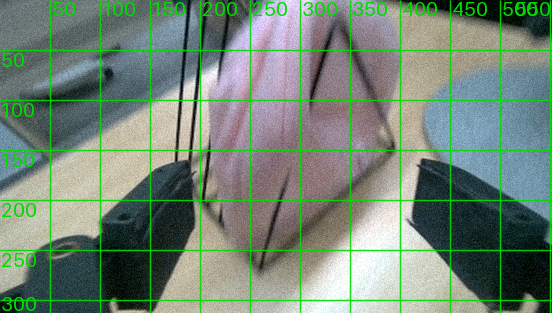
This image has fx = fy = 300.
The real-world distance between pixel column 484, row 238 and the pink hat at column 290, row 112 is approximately 10cm.
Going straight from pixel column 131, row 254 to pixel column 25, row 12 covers 132cm.
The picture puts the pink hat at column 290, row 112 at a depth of 15cm.
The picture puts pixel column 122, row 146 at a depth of 39cm.
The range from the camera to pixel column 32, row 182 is 37cm.
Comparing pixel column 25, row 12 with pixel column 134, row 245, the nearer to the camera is pixel column 134, row 245.
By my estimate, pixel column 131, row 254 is 6cm from the camera.
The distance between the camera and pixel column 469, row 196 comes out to 7cm.
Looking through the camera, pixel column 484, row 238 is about 7cm away.
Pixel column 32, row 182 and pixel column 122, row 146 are 12cm apart.
